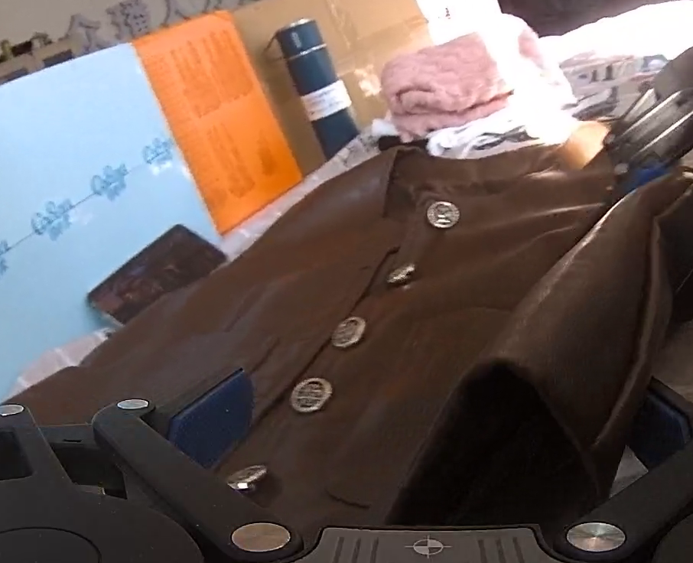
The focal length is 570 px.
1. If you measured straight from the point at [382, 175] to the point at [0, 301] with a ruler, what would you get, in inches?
13.9 in.
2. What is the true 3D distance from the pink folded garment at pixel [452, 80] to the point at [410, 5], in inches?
18.0 in.
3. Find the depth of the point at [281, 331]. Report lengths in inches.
13.4 in.
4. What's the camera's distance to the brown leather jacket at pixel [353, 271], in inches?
14.5 in.
